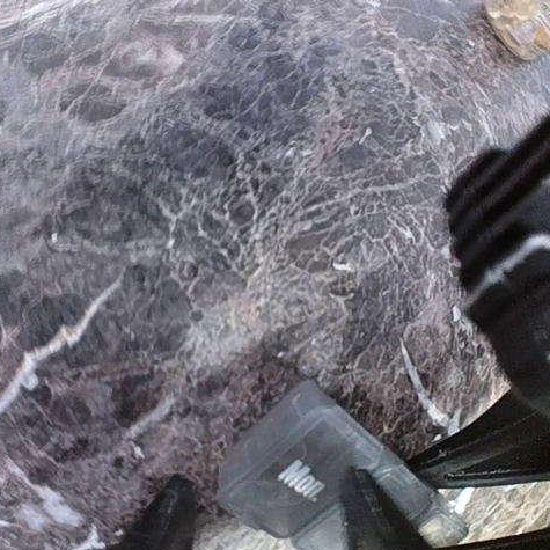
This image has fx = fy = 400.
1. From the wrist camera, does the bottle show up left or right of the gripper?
The bottle? right.
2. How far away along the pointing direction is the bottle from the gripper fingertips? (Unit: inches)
About 5.5 in along the axis.
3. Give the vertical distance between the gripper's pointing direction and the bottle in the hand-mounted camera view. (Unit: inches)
6.1 in up in the wrist view.
